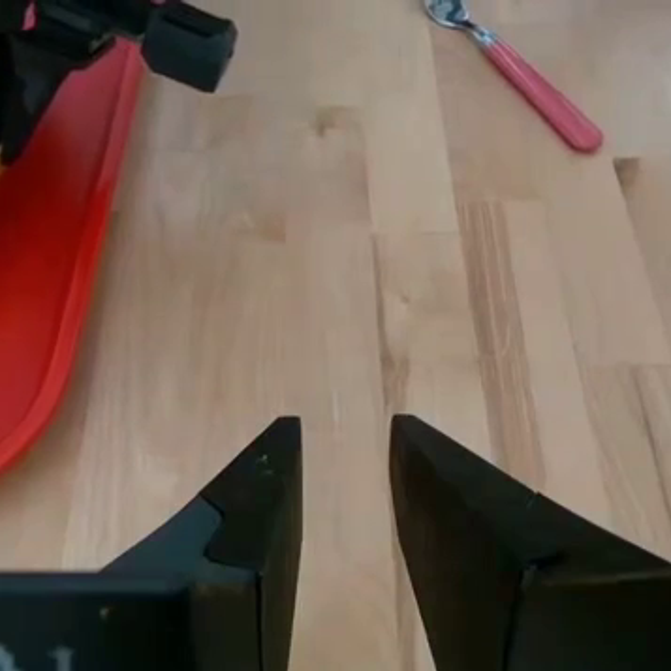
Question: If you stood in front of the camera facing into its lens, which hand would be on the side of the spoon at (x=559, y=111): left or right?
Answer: left

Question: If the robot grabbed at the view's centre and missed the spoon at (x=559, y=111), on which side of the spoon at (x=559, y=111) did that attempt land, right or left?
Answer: left

